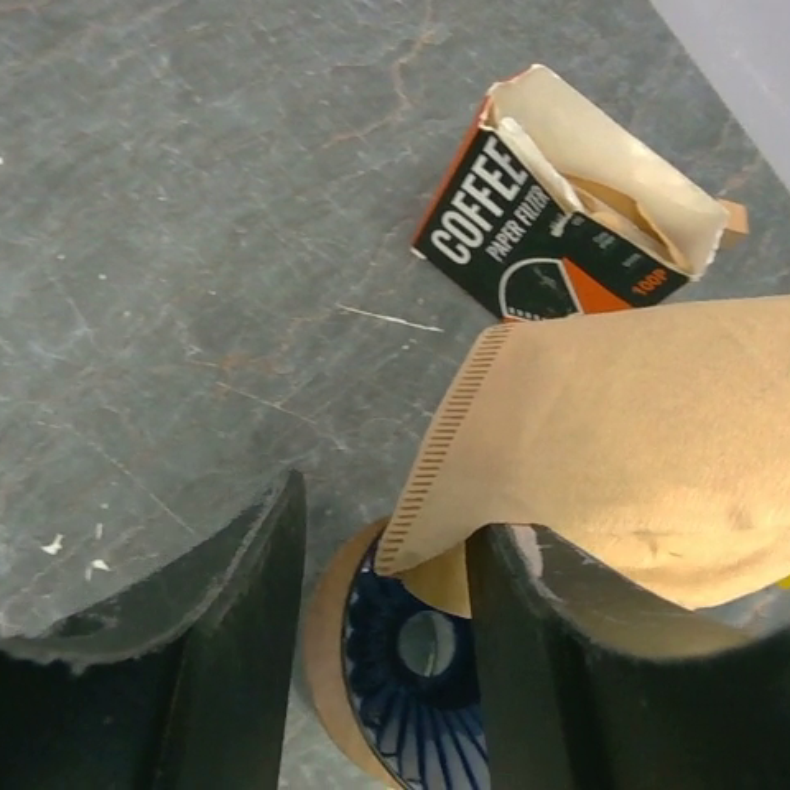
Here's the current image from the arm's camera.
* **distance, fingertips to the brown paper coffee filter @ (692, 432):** 6.2 cm
